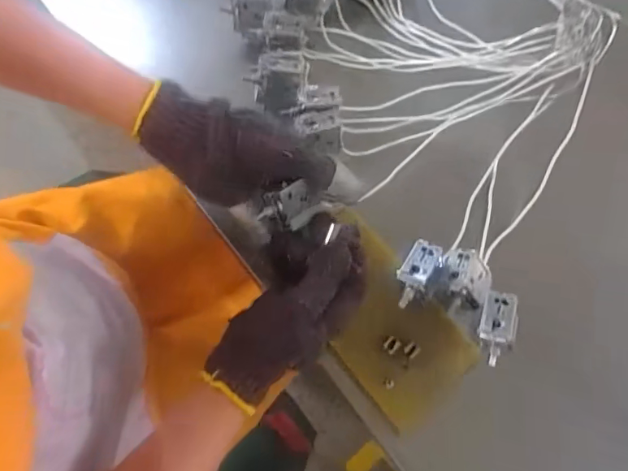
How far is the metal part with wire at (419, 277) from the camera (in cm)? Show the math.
Endpoints: (434, 244), (399, 307)
Physical size ≈ 5.8 cm
Size in the image = √((434 − 399)² + (307 − 244)²) = 72 px
Focal length ≈ 470 px
Depth = focal length × physical size / size in the image = 470 × 5.8 / 72 = 37.9 cm
